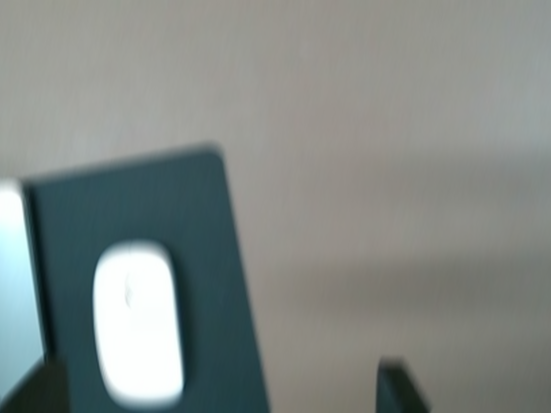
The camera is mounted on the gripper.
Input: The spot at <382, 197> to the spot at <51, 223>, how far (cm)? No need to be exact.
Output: 24 cm.
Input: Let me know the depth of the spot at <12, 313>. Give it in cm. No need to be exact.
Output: 38 cm.
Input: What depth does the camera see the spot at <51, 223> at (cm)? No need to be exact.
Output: 38 cm.
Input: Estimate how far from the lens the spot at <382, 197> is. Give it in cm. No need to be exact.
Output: 36 cm.
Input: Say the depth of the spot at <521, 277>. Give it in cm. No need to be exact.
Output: 36 cm.
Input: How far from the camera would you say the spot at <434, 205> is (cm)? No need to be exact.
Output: 36 cm.
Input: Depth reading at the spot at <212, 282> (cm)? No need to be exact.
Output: 37 cm.
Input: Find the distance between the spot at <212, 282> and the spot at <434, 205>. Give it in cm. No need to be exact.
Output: 16 cm.
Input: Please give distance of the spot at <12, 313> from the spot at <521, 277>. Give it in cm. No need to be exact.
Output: 36 cm.
